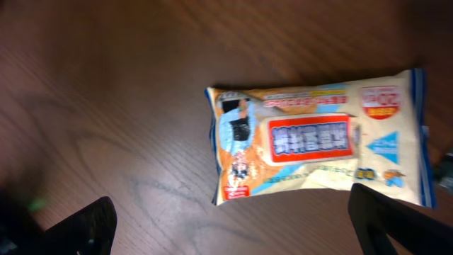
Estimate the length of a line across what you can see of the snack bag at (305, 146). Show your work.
Real size ≈ 20.7 cm
Edges: (215, 154), (424, 137)
Size in the image = sqrt((424 - 215)^2 + (154 - 137)^2) = 210 px
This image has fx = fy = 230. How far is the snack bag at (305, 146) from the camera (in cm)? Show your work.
Depth = focal length * real size / size in the image = 230 * 20.7 / 210 = 22.7 cm
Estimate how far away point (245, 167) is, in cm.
23.7
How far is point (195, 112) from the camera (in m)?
0.289
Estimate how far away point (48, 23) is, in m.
0.322
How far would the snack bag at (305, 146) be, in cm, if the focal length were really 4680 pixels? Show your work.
Depth = focal length * real size / size in the image = 4680 * 20.7 / 210 = 461.3 cm
